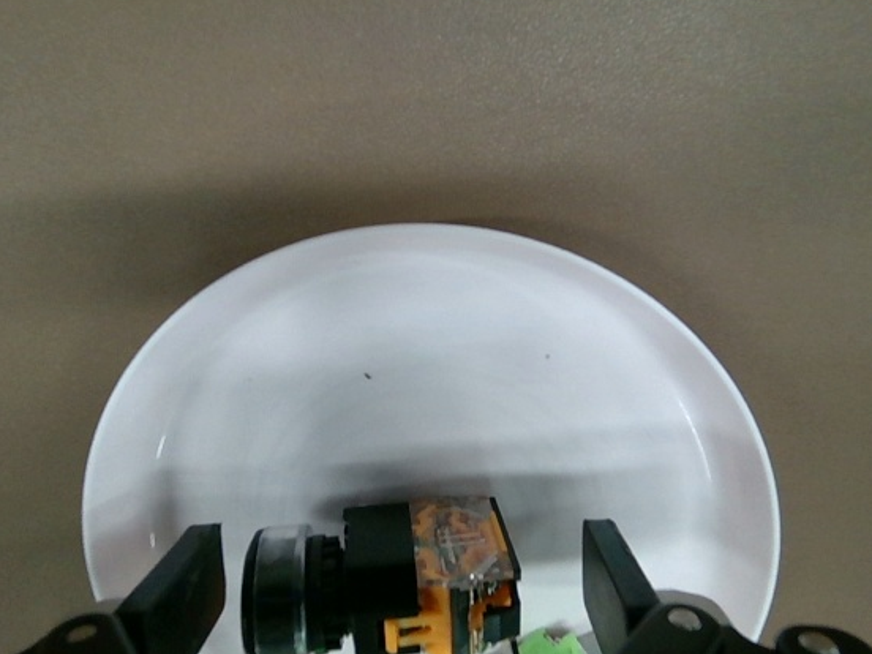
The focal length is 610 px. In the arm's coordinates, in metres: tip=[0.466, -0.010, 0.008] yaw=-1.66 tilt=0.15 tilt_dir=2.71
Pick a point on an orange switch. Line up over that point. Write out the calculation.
Orange switch: pixel (384, 585)
Spot straight below the gripper: (402, 533)
Error right in the image ≈ -0.003 m
Error up in the image ≈ -0.003 m
Image right, in the arm's axes = (cos(yaw), sin(yaw)) = (cos(-1.66), sin(-1.66)) = (-0.089, -0.996)
Image up, in the arm's axes = (-sin(yaw), cos(yaw)) = (0.996, -0.089)
Move = error right × image right + error up × image up = -0.003 × (-0.089, -0.996) + (-0.003) × (0.996, -0.089) = (-0.003, 0.003) m
Goal = tip + move = (0.466, -0.010) + (-0.003, 0.003) = (0.463, -0.007) m
Distance to move = √((-0.003)² + 0.003²) = 0.004 m
Lined up already (within 0.02 m)? 0.004 < 0.02, so yes
